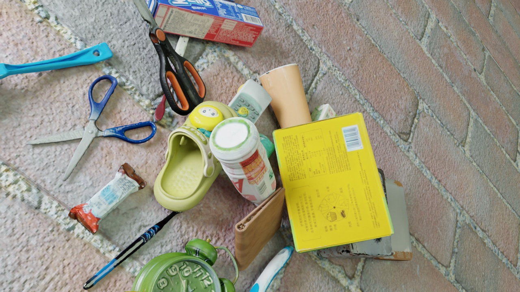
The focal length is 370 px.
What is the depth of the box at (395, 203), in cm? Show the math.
Edge pixels: (317, 251), (411, 250)
Actual size across the line of sight ~ 19.3 cm
Size in pixels = sqrt((411 - 317)**2 + (251 - 250)**2) = 94 px
Distance = focal length * actual size / size in pixels = 370 * 19.3 / 94 = 76.0 cm
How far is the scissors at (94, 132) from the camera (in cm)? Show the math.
Edge pixels: (34, 144), (108, 74)
Actual size across the line of sight ~ 14.4 cm
Size in pixels = sqrt((108 - 34)**2 + (144 - 74)**2) = 102 px
Distance = focal length * actual size / size in pixels = 370 * 14.4 / 102 = 52.2 cm
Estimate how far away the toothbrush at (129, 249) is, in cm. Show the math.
Edge pixels: (84, 289), (176, 211)
Actual size across the line of sight ~ 16.7 cm
Size in pixels = sqrt((176 - 84)**2 + (289 - 211)**2) = 121 px
Distance = focal length * actual size / size in pixels = 370 * 16.7 / 121 = 51.1 cm
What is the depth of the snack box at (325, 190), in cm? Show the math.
Edge pixels: (320, 120), (345, 244)
Actual size across the line of sight ~ 21.5 cm
Size in pixels = sqrt((345 - 320)**2 + (244 - 120)**2) = 126 px
Distance = focal length * actual size / size in pixels = 370 * 21.5 / 126 = 63.1 cm
